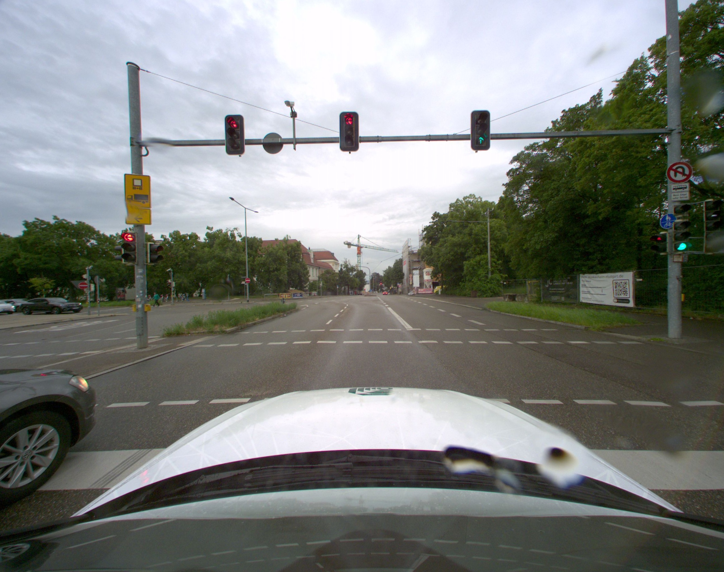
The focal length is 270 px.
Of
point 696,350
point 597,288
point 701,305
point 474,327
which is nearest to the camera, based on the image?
point 696,350

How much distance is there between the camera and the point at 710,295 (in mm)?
10555

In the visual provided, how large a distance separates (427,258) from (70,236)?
186ft

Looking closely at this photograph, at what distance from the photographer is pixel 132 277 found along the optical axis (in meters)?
50.8

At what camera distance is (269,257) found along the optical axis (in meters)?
50.2

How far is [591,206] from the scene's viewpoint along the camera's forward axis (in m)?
13.0

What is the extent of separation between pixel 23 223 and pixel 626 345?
67934mm

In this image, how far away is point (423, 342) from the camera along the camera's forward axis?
23.9 ft

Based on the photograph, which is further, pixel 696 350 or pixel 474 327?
pixel 474 327

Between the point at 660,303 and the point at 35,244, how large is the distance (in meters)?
68.1

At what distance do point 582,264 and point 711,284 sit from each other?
19.7 feet

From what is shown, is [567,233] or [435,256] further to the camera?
[435,256]

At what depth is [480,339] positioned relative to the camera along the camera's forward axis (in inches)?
306

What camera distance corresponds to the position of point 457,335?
8394 millimetres

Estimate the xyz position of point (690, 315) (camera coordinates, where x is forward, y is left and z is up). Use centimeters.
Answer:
(1071, -1280, -121)

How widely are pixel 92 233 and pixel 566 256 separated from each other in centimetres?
6628

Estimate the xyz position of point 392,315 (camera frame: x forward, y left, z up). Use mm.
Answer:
(14546, -1346, -1650)

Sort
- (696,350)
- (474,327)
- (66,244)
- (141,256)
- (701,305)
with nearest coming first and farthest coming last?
(696,350), (474,327), (701,305), (66,244), (141,256)

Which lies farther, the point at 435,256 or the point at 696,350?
the point at 435,256

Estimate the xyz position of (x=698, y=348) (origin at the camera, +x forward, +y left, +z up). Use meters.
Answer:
(6.50, -7.94, -1.51)

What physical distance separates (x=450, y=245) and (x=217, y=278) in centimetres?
4060

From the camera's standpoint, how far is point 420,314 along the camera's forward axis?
14948 mm

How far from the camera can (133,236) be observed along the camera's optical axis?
190 ft
